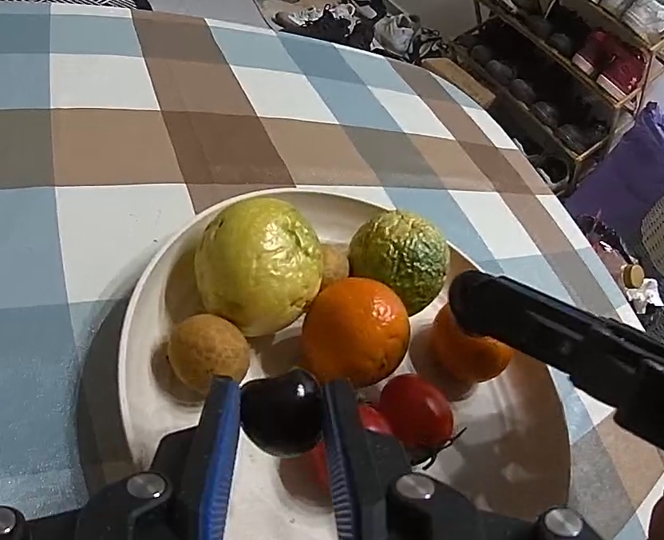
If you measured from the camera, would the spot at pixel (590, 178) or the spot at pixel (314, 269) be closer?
spot at pixel (314, 269)

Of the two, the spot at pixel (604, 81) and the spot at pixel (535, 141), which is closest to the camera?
spot at pixel (604, 81)

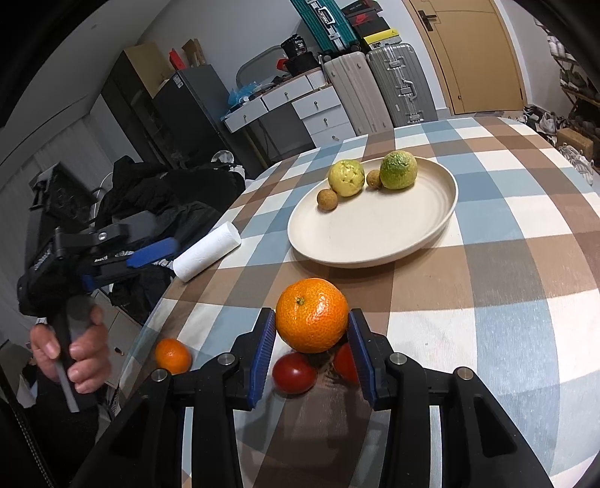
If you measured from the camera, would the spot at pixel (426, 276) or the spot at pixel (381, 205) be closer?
spot at pixel (426, 276)

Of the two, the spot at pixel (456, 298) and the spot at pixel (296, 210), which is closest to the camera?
spot at pixel (456, 298)

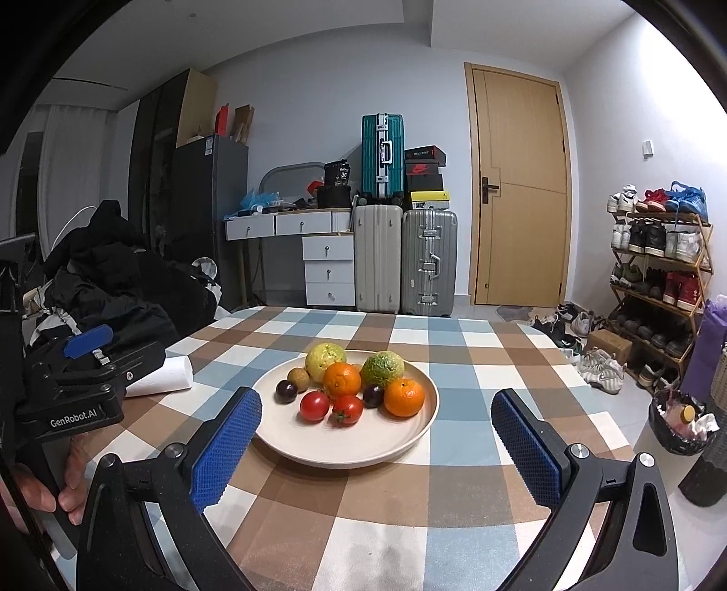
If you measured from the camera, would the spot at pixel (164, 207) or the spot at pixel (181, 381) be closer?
spot at pixel (181, 381)

